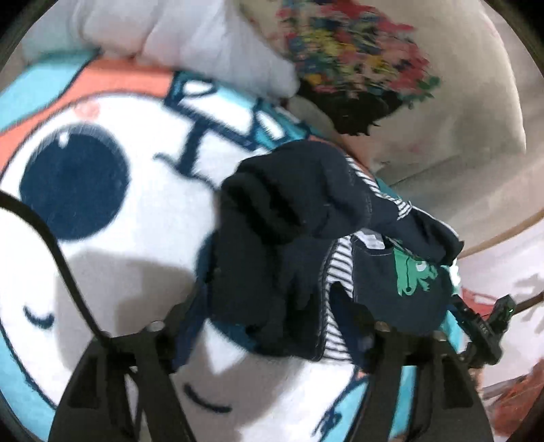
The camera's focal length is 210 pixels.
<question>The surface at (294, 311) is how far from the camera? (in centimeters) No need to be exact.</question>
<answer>About 13 cm.</answer>
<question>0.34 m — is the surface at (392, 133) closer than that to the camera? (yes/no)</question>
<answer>yes</answer>
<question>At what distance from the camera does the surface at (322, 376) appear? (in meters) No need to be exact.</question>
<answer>Its depth is about 0.13 m.</answer>
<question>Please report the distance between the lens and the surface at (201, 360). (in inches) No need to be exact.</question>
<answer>Close to 4 in.</answer>
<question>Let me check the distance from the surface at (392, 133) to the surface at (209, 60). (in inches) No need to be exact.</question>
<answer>Roughly 8 in in a straight line.</answer>
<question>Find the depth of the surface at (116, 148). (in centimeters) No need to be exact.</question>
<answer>It's roughly 12 cm from the lens.</answer>
